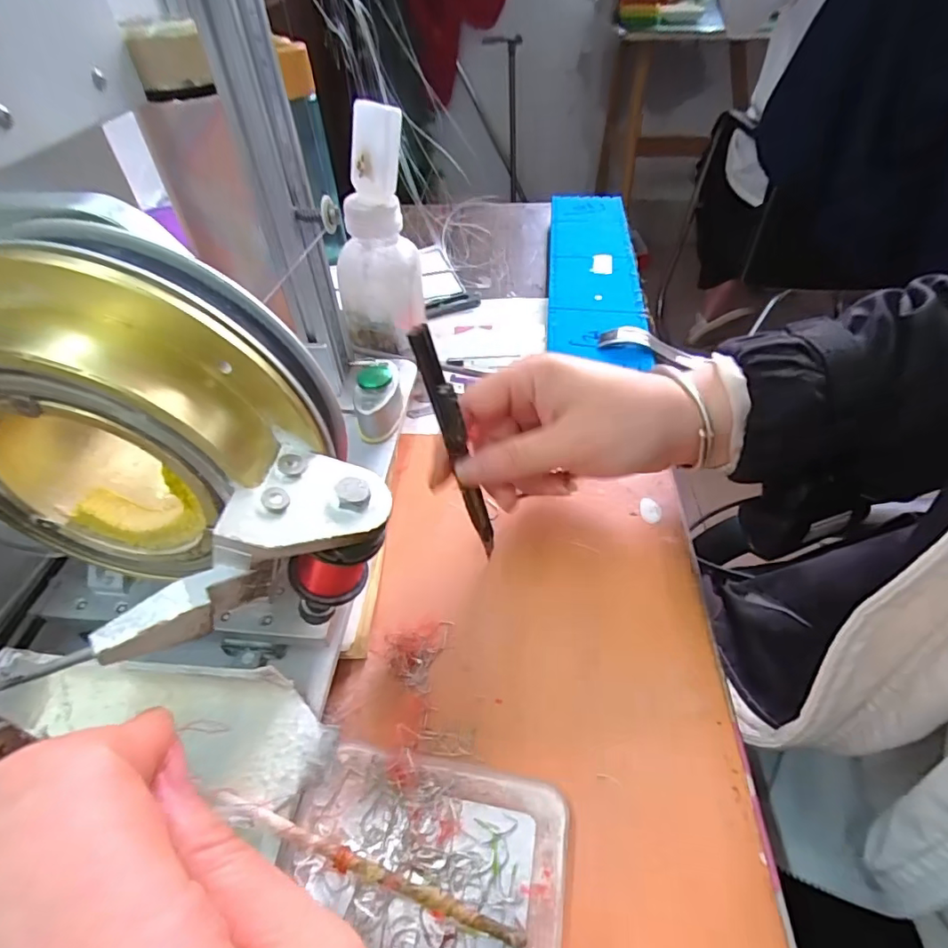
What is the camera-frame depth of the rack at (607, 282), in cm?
50.9
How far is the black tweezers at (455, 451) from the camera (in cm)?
26.4
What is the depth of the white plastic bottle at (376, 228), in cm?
39.3
